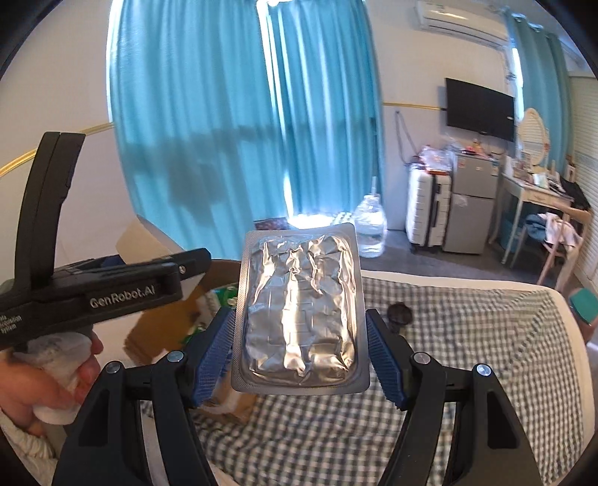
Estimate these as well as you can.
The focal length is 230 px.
If the photo were flipped vertically, which side would the checked cloth at (467, 355) be on, right or left? Return JSON.
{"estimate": "right"}
If you had to point to where the checked cloth at (467, 355) isn't, would you point left or right of centre? Return JSON.
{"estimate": "left"}
